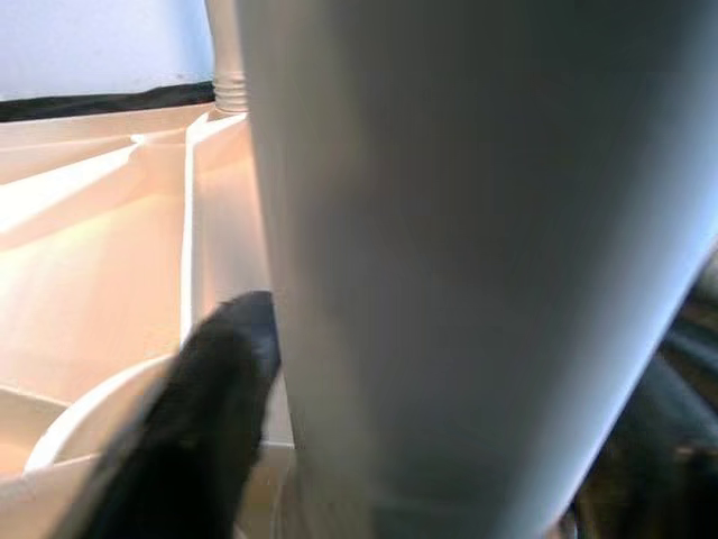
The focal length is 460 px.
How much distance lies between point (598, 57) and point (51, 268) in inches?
9.79

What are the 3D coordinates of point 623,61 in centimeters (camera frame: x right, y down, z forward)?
(2.2, -1.7, 3.8)

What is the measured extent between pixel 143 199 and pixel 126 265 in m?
0.079

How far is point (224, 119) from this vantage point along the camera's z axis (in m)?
0.326

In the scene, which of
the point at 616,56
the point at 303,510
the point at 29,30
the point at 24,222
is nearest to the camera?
the point at 616,56

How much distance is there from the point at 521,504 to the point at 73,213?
11.14 inches

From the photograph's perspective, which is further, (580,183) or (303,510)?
(303,510)

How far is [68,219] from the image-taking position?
0.851 feet

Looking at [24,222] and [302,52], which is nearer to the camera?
[302,52]

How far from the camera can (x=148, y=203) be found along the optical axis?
0.914 feet

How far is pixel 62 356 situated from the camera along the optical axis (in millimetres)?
166

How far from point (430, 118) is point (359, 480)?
0.049 m

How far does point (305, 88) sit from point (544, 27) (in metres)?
0.020

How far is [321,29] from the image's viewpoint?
37 millimetres

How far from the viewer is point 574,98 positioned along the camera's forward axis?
0.039m

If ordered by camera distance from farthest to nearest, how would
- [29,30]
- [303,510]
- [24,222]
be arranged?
[29,30]
[24,222]
[303,510]

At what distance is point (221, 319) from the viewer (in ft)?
0.233

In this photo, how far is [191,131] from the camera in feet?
1.024

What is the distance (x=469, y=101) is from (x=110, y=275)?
0.218 m

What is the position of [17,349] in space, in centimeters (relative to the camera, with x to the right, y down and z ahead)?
(-12.6, 3.2, 16.5)

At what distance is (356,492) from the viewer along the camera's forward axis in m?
0.064

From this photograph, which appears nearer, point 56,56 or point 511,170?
point 511,170

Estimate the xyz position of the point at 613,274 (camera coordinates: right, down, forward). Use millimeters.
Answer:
(28, 1, 50)
